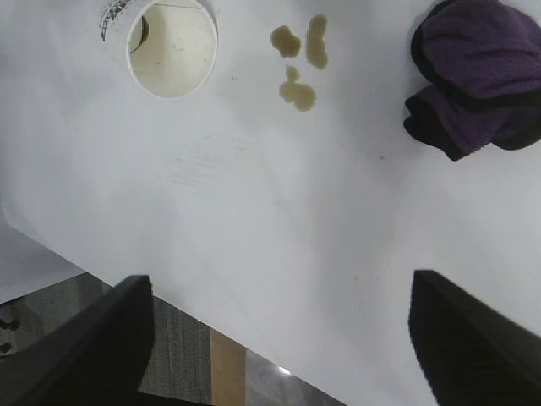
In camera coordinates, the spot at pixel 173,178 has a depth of 46.6 cm.
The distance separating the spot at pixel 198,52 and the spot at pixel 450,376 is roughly 37.4 cm.
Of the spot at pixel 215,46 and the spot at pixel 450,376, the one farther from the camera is the spot at pixel 215,46.
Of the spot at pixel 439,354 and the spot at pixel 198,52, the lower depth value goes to the spot at pixel 439,354.
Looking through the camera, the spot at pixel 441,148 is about 26.3 cm away.
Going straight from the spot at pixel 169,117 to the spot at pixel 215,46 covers 9.6 cm.
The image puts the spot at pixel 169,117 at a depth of 45.2 cm.
